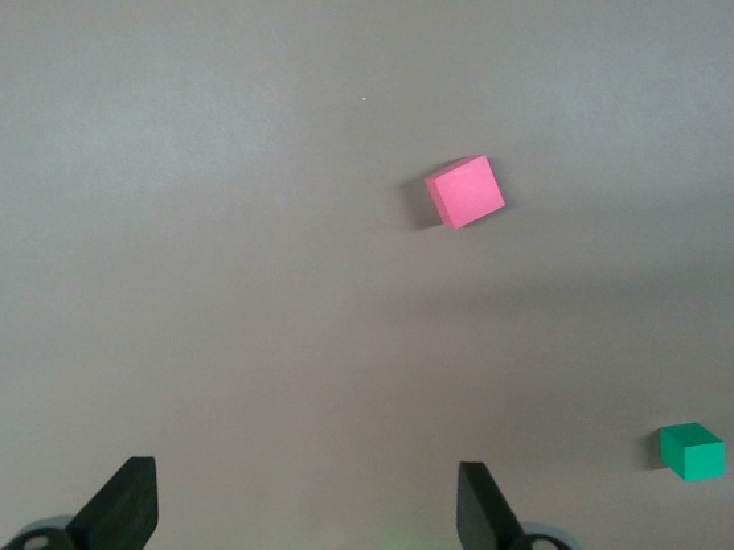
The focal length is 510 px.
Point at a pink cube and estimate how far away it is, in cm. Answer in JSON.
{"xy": [466, 195], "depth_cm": 54.5}
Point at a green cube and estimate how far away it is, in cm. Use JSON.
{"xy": [693, 450], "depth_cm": 63.0}
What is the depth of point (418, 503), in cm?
70.1
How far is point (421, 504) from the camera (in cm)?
70.2
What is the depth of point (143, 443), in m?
0.679
